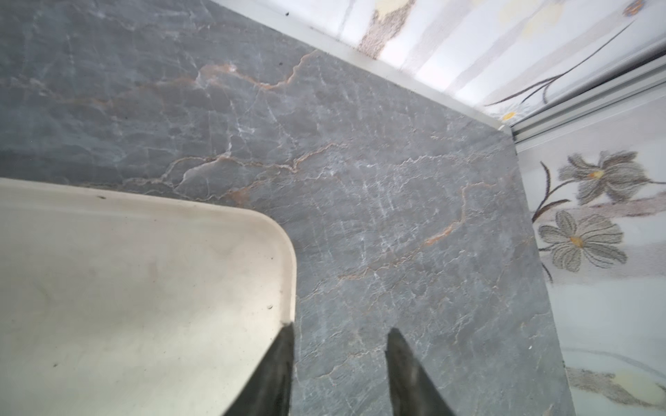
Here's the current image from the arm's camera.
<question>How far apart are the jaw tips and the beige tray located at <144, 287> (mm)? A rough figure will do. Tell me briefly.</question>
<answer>Roughly 106 mm.</answer>
